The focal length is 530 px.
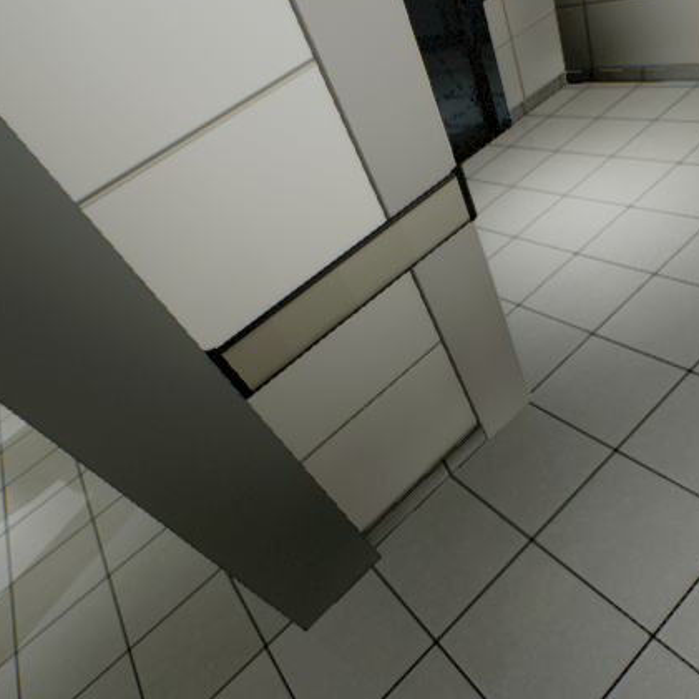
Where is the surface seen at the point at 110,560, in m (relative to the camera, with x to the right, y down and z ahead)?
(-1.21, 1.10, 2.86)

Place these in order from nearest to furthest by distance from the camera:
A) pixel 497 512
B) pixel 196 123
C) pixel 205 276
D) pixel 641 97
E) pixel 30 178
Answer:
pixel 30 178
pixel 196 123
pixel 205 276
pixel 497 512
pixel 641 97

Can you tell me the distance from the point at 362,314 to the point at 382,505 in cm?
84

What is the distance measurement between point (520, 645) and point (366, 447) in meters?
0.85

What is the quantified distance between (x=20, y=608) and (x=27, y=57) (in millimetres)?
2785

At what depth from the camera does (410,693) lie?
170 centimetres

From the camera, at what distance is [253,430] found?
1.62 metres

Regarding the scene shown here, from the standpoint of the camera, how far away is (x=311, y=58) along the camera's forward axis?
4.68ft

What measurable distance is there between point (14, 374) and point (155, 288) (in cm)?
36

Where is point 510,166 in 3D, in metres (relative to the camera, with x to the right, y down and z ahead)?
(1.28, -1.43, 4.14)

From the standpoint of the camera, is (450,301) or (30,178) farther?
(450,301)

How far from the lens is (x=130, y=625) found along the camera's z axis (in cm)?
248

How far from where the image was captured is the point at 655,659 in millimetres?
1433

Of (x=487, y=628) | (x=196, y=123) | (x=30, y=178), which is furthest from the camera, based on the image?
(x=487, y=628)

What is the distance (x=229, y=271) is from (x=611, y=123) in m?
3.69

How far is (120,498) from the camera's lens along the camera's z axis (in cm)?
321

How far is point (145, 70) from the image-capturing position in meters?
1.27

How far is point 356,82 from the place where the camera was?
1473mm

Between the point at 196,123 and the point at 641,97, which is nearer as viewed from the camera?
the point at 196,123

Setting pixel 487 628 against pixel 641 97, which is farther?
pixel 641 97

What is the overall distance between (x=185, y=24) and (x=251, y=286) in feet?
2.01

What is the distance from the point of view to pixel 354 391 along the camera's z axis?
6.11ft

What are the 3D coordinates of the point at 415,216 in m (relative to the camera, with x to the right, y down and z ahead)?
(0.22, -0.41, 1.69)
